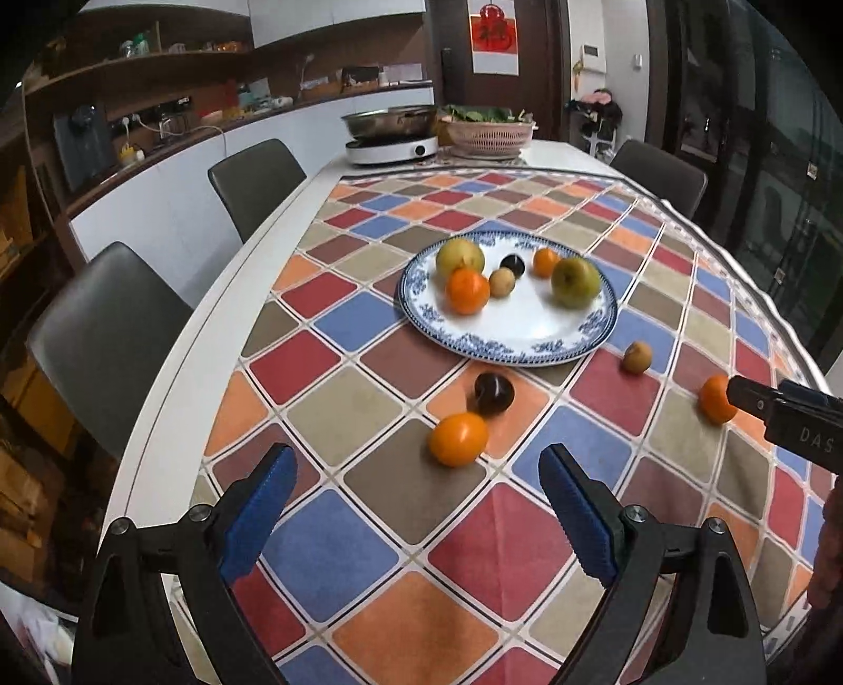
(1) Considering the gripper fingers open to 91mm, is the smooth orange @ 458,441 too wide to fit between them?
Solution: No
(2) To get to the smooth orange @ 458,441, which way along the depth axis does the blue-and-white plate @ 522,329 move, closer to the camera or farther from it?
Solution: closer
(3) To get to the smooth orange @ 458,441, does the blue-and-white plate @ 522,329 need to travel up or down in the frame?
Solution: down
